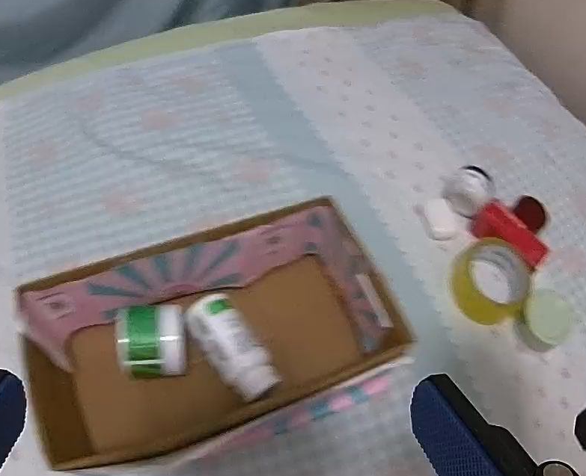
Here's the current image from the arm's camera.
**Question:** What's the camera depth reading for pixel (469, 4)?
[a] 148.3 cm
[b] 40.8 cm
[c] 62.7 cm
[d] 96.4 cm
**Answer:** [d] 96.4 cm

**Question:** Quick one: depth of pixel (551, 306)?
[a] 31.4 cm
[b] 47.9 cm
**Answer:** [b] 47.9 cm

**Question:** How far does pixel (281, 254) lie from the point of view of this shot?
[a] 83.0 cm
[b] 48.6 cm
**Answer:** [b] 48.6 cm

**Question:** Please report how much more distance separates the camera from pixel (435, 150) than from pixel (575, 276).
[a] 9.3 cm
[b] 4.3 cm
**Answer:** [a] 9.3 cm

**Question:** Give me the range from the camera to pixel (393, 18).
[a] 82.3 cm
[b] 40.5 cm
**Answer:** [a] 82.3 cm

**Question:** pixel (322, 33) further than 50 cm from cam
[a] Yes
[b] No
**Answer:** [a] Yes

